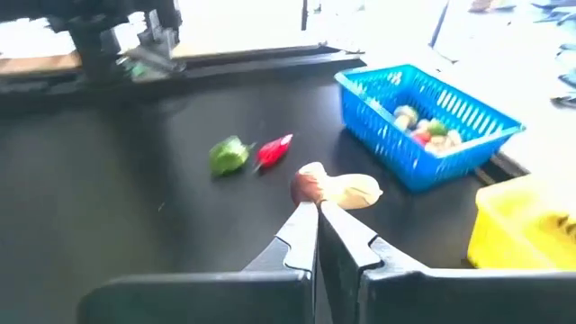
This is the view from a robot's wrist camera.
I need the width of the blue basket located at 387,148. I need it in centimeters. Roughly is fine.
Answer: 16
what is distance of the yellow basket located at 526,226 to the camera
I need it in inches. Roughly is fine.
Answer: 9
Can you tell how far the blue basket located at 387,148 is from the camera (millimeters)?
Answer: 287
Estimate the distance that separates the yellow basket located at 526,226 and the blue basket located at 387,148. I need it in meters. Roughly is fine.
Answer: 0.13
